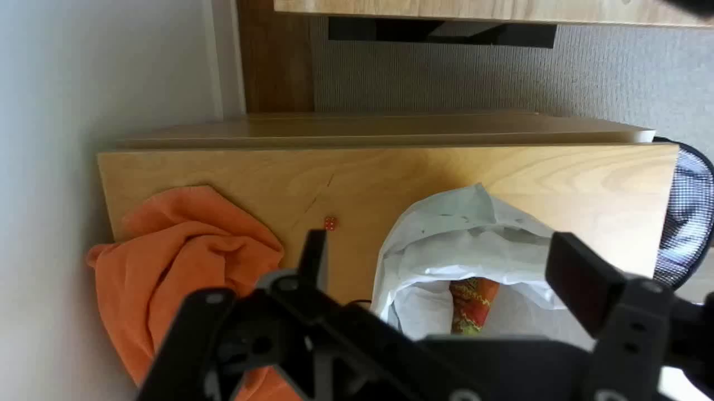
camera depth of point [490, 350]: 9 centimeters
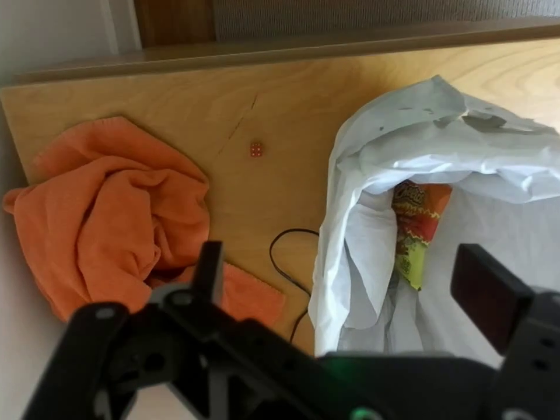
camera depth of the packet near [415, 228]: 49 centimeters
